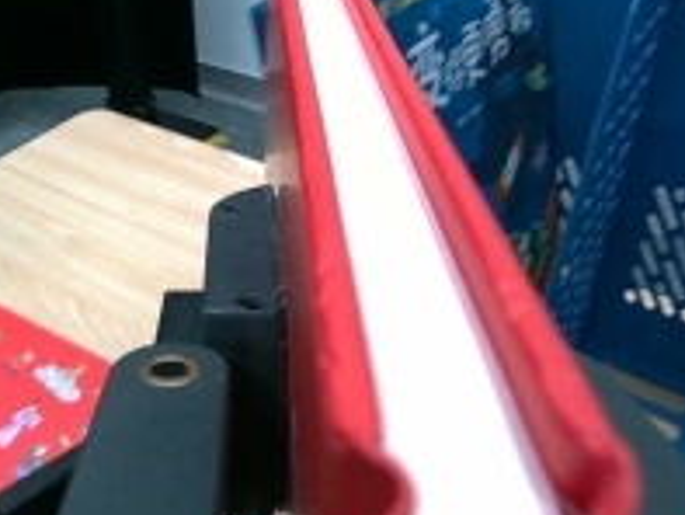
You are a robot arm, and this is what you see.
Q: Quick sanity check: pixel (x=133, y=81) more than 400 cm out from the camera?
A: Nope.
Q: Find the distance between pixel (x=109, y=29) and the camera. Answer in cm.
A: 167.0 cm.
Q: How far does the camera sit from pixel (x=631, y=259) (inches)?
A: 18.5 in.
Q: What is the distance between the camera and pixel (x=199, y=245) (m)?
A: 0.610 m.
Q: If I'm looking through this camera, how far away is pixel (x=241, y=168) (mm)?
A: 704 mm.
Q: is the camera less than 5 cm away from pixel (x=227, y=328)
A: Nope.
